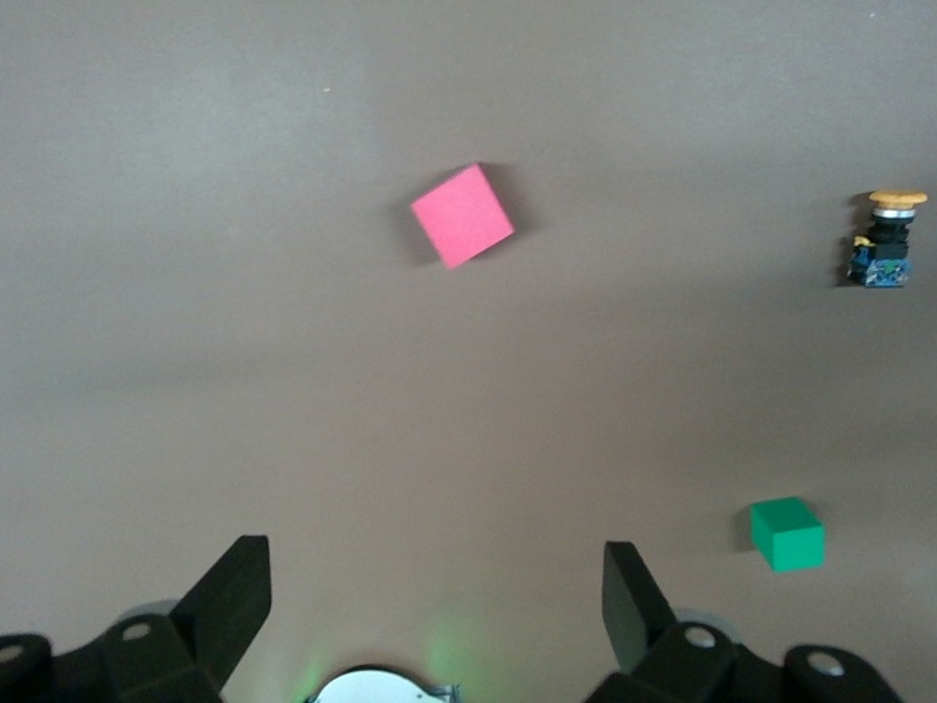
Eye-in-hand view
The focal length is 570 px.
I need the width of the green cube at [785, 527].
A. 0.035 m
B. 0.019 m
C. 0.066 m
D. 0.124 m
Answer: C.
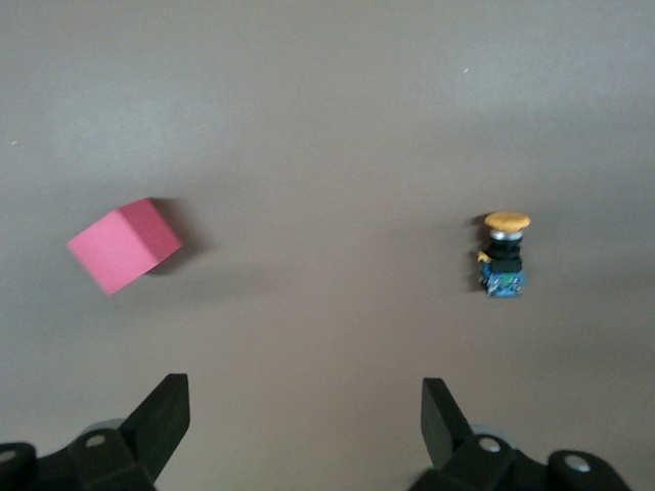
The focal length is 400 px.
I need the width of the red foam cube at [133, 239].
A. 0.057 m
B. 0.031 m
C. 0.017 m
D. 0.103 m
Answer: A.
